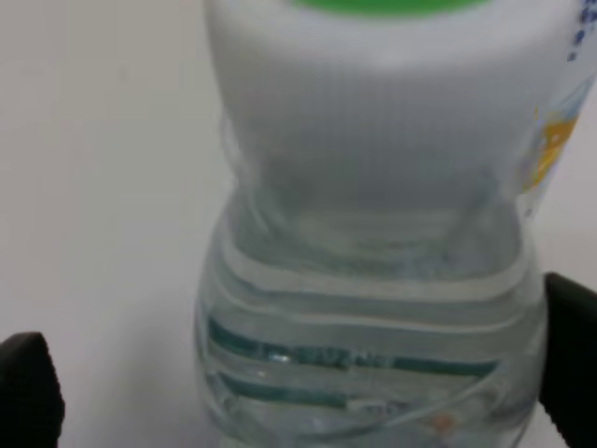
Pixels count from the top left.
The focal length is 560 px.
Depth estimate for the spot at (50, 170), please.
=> 0.269 m
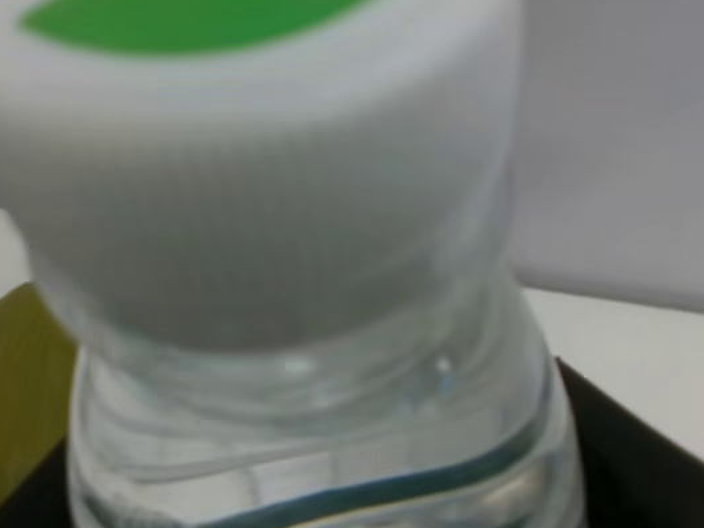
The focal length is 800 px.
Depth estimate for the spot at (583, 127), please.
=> 0.246 m
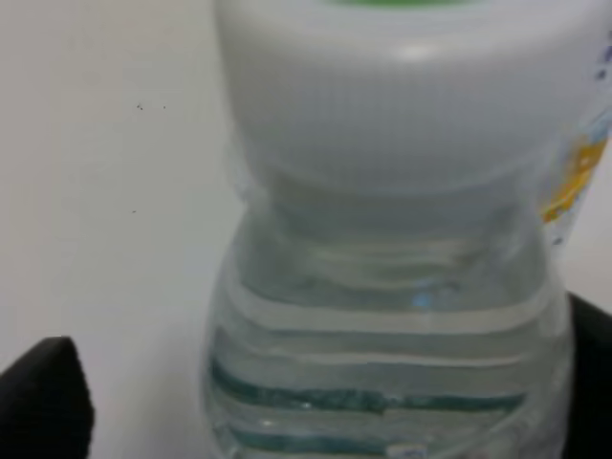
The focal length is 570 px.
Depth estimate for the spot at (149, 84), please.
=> 0.345 m
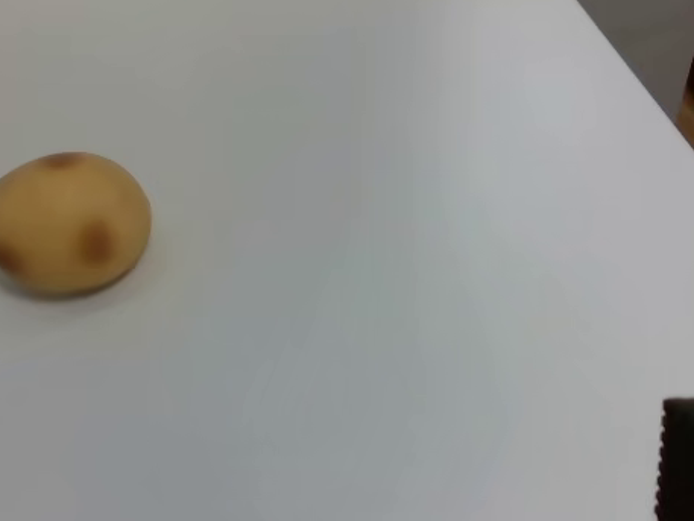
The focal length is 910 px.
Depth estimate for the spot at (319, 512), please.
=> 0.340 m
